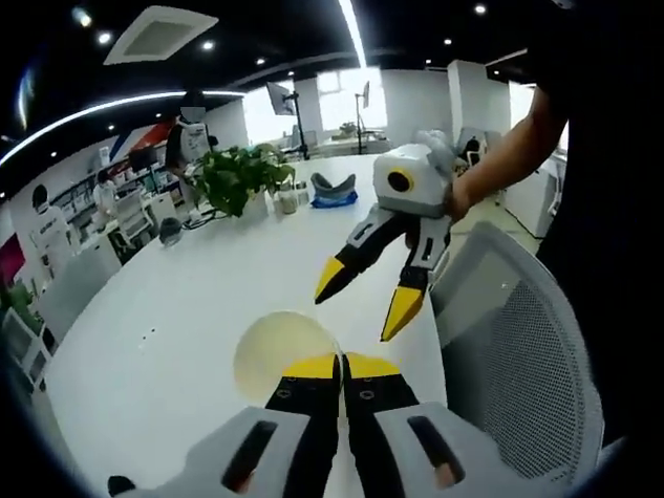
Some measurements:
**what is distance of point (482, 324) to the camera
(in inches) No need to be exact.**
11 inches

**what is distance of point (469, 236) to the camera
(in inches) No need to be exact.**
13 inches

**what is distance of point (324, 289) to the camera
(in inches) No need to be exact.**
9 inches

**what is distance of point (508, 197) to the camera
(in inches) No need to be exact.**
86 inches

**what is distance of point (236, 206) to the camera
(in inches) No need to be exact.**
29 inches

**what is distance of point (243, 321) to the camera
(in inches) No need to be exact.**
16 inches

